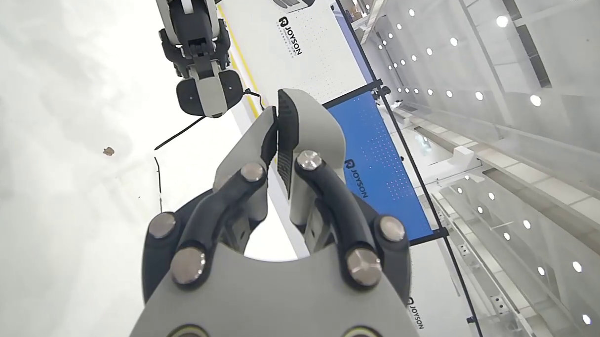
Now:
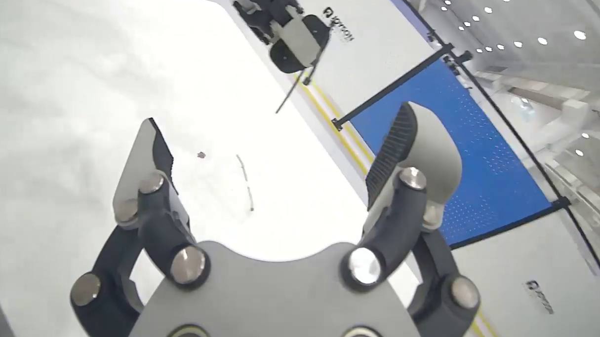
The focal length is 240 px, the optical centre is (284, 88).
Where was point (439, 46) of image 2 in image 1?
[371, 79]
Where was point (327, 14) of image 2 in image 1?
[282, 23]
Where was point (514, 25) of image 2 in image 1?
[431, 76]
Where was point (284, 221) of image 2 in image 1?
hidden
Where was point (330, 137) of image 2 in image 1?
hidden
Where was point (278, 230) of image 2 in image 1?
hidden
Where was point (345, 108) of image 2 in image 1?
hidden
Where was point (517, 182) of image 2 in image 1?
[408, 209]
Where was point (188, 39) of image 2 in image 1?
[125, 10]
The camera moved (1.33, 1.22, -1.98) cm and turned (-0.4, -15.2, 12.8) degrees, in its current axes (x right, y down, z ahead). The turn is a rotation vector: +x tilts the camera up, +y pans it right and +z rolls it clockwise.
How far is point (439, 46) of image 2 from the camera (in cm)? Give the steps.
In image 1: (371, 79)
Lens distortion: small
Corrected for the turn = (371, 79) rotated by (0.4, 15.2, -12.8) degrees = (447, 46)
Shift in x = 447 - 439 = 8 px, too small to triangulate
Depth by eye ≈ 172.4 cm
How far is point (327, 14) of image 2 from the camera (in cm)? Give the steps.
In image 1: (282, 23)
Lens distortion: small
Corrected for the turn = (282, 23) rotated by (0.4, 15.2, -12.8) degrees = (331, 14)
Shift in x = 331 - 327 = 4 px, too small to triangulate
Depth by eye ≈ 207.1 cm
